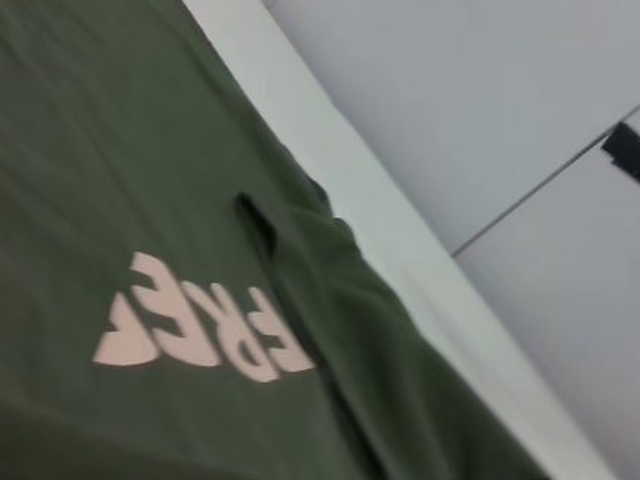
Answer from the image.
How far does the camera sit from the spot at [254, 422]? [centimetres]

31.6 centimeters

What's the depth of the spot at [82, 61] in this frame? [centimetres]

42.5 centimeters

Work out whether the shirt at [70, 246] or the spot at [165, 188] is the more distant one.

the spot at [165, 188]

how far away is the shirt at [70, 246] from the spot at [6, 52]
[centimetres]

11.1 centimeters

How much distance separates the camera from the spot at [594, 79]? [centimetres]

90.3 centimeters

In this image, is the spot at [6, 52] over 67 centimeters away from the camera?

no

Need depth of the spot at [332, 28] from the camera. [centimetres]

102.6 centimeters

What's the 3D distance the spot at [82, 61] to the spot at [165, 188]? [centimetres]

7.9 centimeters

